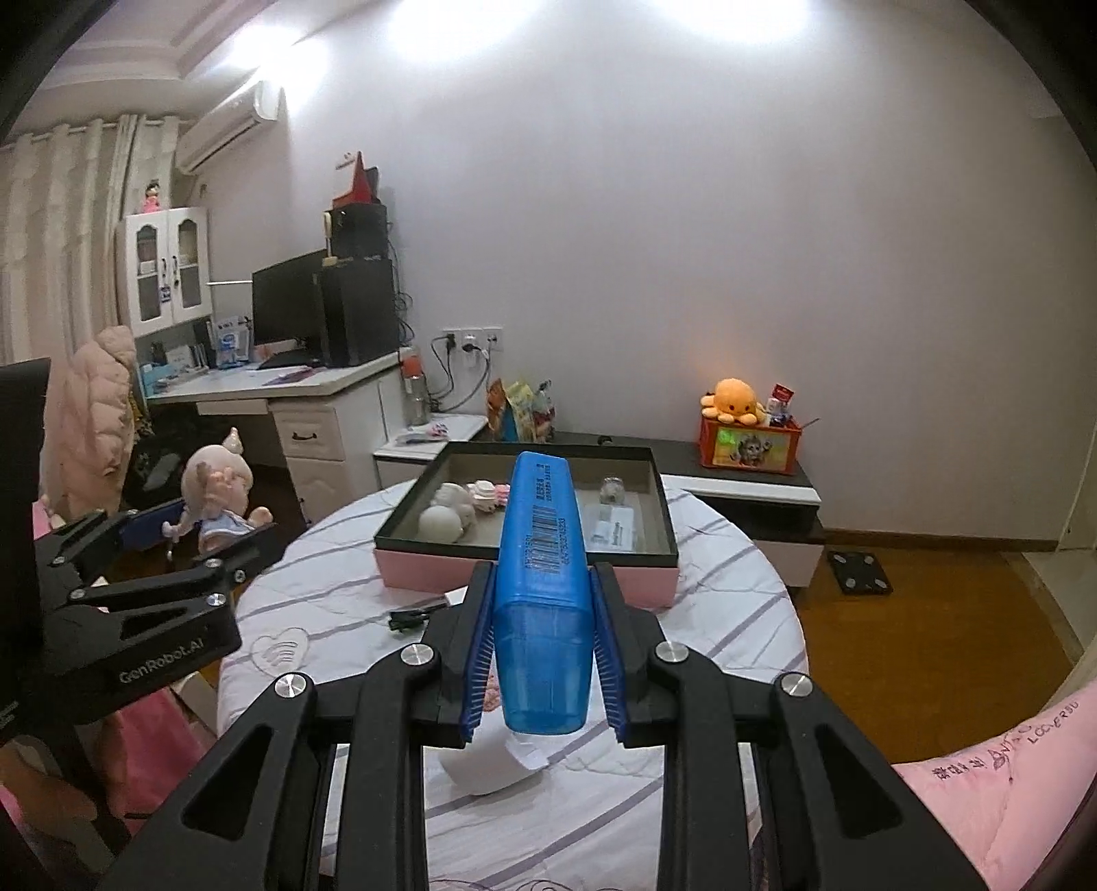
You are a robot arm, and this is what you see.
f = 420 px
**would the blue highlighter at [542, 620] be more than 1.1 centimetres across**
Yep

**Along the viewing direction, how far away is the shallow pink-sided box at [413, 564]? Give it in centimetres. A rough figure will do.**
Depth: 37 centimetres.

**If I'm looking through this camera, how far away is the blue highlighter at [542, 620]? Give it in centimetres. A rough figure will do.**
10 centimetres.

